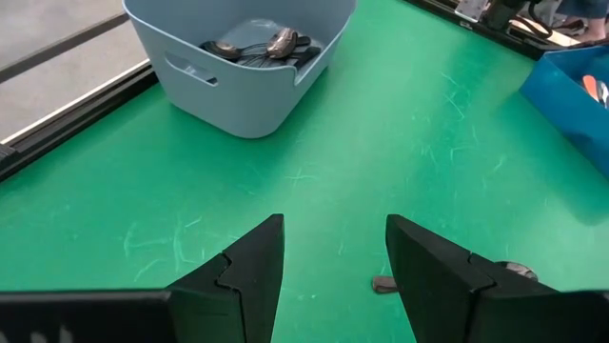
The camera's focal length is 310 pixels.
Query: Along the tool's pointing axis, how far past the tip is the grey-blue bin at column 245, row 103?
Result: around 212 millimeters
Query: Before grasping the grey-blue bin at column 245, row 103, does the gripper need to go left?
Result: yes
